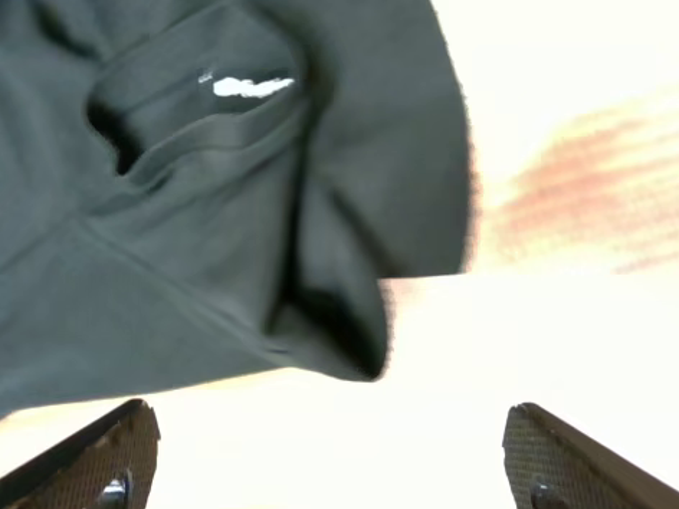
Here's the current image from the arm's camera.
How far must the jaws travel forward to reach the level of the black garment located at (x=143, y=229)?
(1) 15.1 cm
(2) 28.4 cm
(1) 15.1 cm
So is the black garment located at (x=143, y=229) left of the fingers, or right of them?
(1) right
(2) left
(2) left
